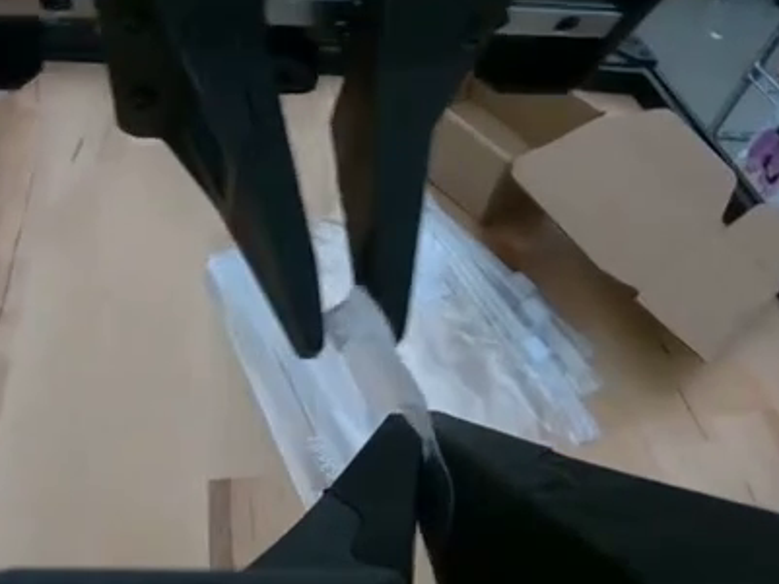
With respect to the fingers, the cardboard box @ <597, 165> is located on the right.
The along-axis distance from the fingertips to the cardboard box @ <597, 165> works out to 11.5 in.
